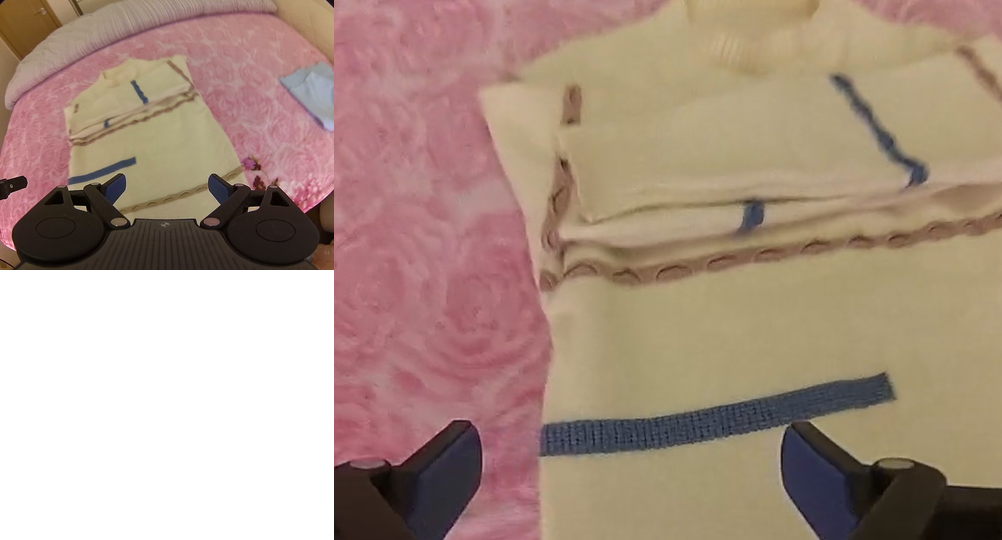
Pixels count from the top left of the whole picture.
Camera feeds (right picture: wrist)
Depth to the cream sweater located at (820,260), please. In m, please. Approximately 0.434 metres.
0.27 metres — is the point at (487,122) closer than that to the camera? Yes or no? No
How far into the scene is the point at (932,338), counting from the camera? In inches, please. The depth is 15.9 inches.
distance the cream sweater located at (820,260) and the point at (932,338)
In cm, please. About 9.3 centimetres apart.
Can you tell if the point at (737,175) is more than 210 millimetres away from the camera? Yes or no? Yes
